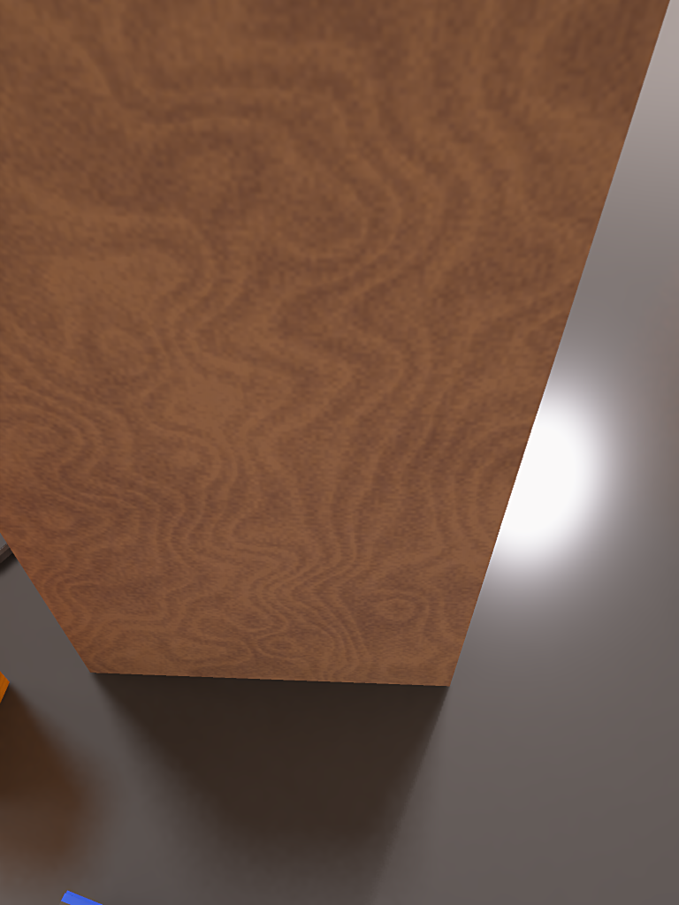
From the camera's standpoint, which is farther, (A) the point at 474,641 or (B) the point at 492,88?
(A) the point at 474,641

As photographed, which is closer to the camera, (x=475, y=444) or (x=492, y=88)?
(x=492, y=88)

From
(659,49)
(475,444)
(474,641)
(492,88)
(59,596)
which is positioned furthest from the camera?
(659,49)

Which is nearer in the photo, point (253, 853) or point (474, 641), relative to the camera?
point (253, 853)

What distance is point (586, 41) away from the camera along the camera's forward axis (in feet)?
0.376

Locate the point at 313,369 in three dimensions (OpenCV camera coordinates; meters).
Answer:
(-0.007, -0.022, 0.172)

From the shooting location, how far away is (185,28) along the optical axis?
11.5 centimetres

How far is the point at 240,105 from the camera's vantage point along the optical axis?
0.408 ft

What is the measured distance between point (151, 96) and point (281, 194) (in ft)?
0.098

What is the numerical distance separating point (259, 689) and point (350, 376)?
198 millimetres

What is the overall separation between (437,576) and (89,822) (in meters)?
0.180

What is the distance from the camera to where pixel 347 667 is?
30.5 centimetres

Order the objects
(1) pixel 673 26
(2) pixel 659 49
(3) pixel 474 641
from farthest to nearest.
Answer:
(1) pixel 673 26, (2) pixel 659 49, (3) pixel 474 641

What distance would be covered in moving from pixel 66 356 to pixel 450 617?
0.175m

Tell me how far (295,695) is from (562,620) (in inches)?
5.55

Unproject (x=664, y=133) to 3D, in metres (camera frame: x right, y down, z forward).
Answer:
(0.366, -0.360, 0.745)

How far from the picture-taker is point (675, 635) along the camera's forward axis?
1.099 feet

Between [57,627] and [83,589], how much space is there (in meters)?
0.092

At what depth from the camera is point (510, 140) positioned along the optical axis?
0.127 meters

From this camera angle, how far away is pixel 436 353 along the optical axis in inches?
6.56

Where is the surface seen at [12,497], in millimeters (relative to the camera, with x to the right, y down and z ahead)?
(-107, 15, 218)

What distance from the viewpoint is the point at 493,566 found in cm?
36.2

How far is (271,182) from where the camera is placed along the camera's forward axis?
135 millimetres
